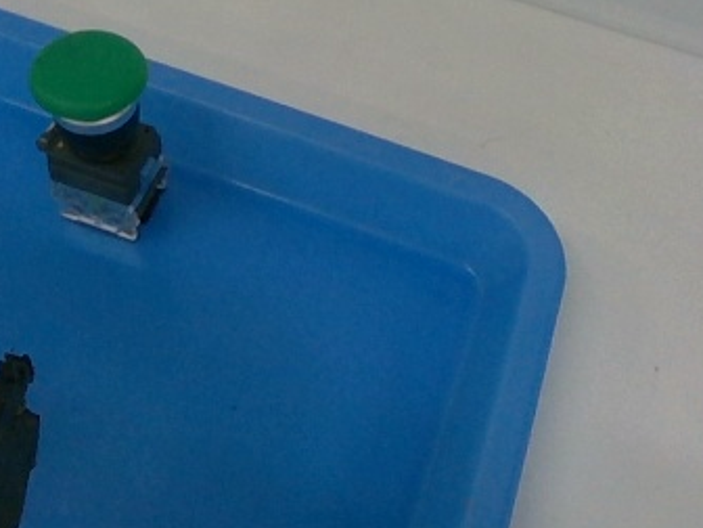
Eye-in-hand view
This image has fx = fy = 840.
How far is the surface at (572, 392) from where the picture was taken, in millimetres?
Roughly 307 millimetres from the viewpoint.
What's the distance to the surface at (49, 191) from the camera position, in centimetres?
32.1 centimetres or so.
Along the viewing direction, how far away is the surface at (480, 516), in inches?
It's roughly 9.8 inches from the lens.
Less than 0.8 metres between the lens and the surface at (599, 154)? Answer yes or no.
yes
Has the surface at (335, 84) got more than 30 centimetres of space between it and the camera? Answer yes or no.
yes
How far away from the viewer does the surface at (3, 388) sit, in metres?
0.092 metres.
